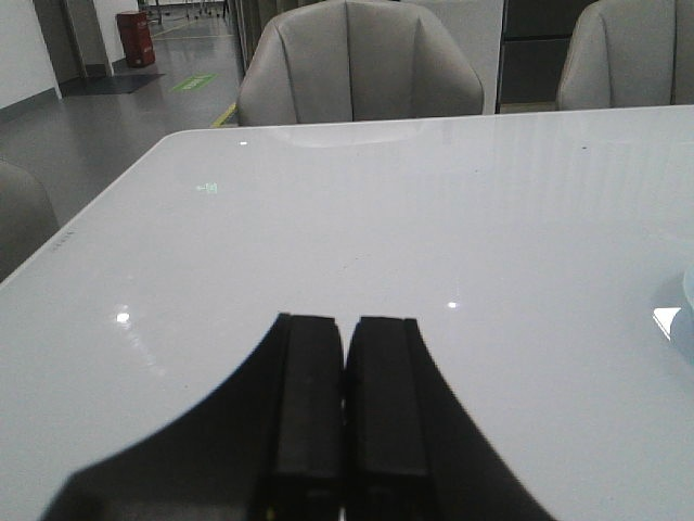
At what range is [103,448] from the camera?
0.31 meters

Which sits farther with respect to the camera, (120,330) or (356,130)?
(356,130)

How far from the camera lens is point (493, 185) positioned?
61.9 cm

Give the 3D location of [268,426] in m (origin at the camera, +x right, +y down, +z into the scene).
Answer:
(-0.011, 0.027, 0.076)

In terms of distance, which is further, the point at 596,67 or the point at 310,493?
the point at 596,67

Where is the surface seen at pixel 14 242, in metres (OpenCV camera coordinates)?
(-0.425, 0.008, 0.684)

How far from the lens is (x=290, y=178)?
2.232ft

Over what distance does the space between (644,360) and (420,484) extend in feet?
1.10

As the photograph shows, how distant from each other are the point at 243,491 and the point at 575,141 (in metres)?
0.76

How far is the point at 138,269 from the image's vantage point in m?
0.50

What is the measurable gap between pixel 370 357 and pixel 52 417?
1.050ft

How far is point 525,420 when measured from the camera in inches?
12.26

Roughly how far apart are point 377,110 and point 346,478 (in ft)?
3.63

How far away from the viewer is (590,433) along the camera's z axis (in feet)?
0.99

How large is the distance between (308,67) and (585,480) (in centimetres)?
97.0

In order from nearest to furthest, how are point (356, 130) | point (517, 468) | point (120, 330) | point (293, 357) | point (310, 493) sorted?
point (310, 493) < point (293, 357) < point (517, 468) < point (120, 330) < point (356, 130)

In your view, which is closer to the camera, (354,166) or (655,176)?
(655,176)

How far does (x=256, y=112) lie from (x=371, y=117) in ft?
0.83

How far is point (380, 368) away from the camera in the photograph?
9.5 centimetres

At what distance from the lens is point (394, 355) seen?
99 millimetres

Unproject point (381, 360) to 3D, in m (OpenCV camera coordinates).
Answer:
(0.006, 0.023, 0.097)

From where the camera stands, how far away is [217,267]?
1.613 ft

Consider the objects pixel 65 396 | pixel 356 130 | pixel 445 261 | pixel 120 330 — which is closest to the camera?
pixel 65 396
